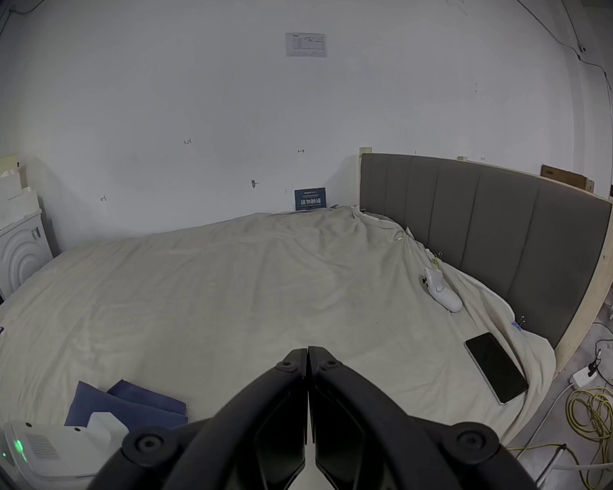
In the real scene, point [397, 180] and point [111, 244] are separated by 148.2cm, point to point.
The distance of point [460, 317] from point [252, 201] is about 110.5cm.
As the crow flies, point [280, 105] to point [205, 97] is 40.2cm.
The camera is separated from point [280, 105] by 104.8cm.
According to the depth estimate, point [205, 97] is 95.3cm from the camera.
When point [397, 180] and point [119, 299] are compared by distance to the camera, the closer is point [119, 299].
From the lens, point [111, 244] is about 98.3cm away.
